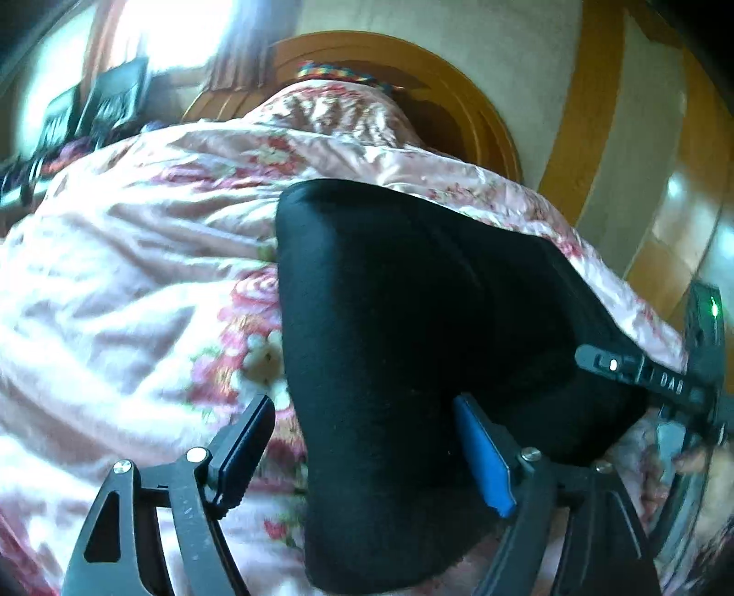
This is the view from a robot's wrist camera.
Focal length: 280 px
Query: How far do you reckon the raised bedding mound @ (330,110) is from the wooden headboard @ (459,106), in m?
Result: 0.938m
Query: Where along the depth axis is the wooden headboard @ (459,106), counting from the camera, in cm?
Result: 128.4cm
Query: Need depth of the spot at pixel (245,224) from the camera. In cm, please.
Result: 23.0cm
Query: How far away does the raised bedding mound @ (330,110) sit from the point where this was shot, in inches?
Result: 36.0in
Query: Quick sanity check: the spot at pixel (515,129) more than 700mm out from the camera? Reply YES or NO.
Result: YES
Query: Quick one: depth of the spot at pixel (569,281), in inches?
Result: 8.1in
